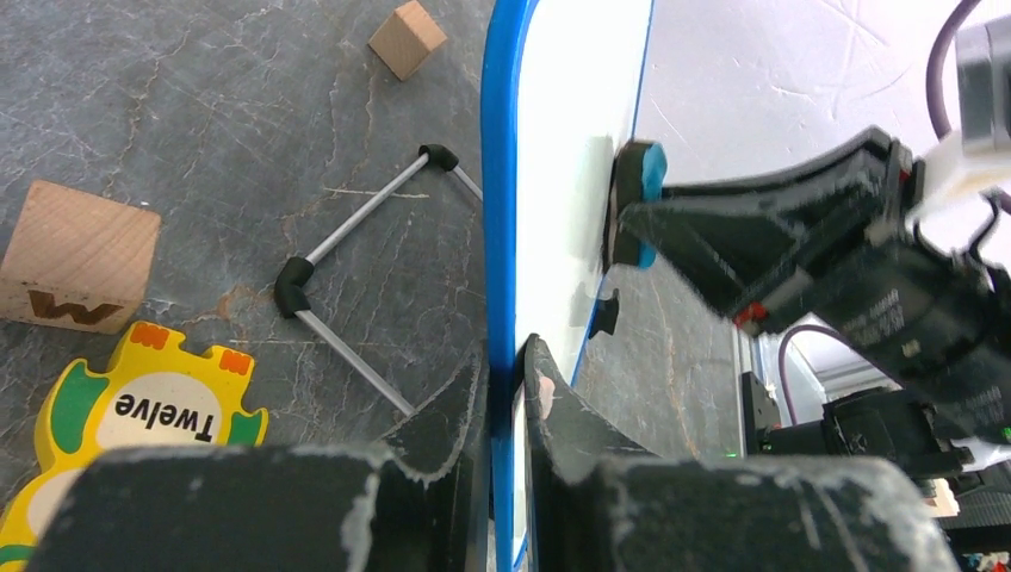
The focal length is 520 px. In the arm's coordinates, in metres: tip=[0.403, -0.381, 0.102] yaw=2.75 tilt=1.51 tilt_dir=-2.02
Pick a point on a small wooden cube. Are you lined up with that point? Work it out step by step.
Small wooden cube: at (409, 36)
Spot straight below the gripper: (352, 432)
Offset right in the picture: about -0.022 m, ignoring height (the point only appears right of the landing spot because of the viewpoint)
Offset up in the picture: about 0.223 m
Picture right, in the arm's axes = (cos(yaw), sin(yaw)) = (cos(2.75), sin(2.75)) = (-0.924, 0.382)
Picture up, in the arm's axes = (-sin(yaw), cos(yaw)) = (-0.382, -0.924)
Move = offset right * picture right + offset up * picture up = -0.022 * (-0.924, 0.382) + 0.223 * (-0.382, -0.924) = (-0.065, -0.214) m
Goal = tip + move = (0.403, -0.381) + (-0.065, -0.214) = (0.338, -0.595) m
Distance to move = sqrt((-0.065)^2 + (-0.214)^2) = 0.224 m
Lined up (within 0.02 m)? 0.224 >= 0.02, so no
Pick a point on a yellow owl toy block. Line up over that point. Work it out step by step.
Yellow owl toy block: at (162, 399)
Spot straight below the gripper: (352, 432)
Offset right in the picture: about -0.069 m
Offset up in the picture: about -0.012 m, ignoring height (the point only appears above the landing spot because of the viewpoint)
Picture right, in the arm's axes = (cos(yaw), sin(yaw)) = (cos(2.75), sin(2.75)) = (-0.924, 0.382)
Picture up, in the arm's axes = (-sin(yaw), cos(yaw)) = (-0.382, -0.924)
Move = offset right * picture right + offset up * picture up = -0.069 * (-0.924, 0.382) + (-0.012) * (-0.382, -0.924) = (0.068, -0.015) m
Goal = tip + move = (0.403, -0.381) + (0.068, -0.015) = (0.471, -0.396) m
Distance to move = sqrt(0.068^2 + (-0.015)^2) = 0.070 m
Lined up before moving (within 0.02 m)? 0.070 >= 0.02, so no
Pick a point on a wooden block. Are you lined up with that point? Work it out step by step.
Wooden block: at (75, 268)
Spot straight below the gripper: (352, 432)
Offset right in the picture: about -0.101 m
Offset up in the picture: about 0.011 m
Picture right, in the arm's axes = (cos(yaw), sin(yaw)) = (cos(2.75), sin(2.75)) = (-0.924, 0.382)
Picture up, in the arm's axes = (-sin(yaw), cos(yaw)) = (-0.382, -0.924)
Move = offset right * picture right + offset up * picture up = -0.101 * (-0.924, 0.382) + 0.011 * (-0.382, -0.924) = (0.089, -0.049) m
Goal = tip + move = (0.403, -0.381) + (0.089, -0.049) = (0.492, -0.430) m
Distance to move = sqrt(0.089^2 + (-0.049)^2) = 0.102 m
Lined up (within 0.02 m)? 0.102 >= 0.02, so no
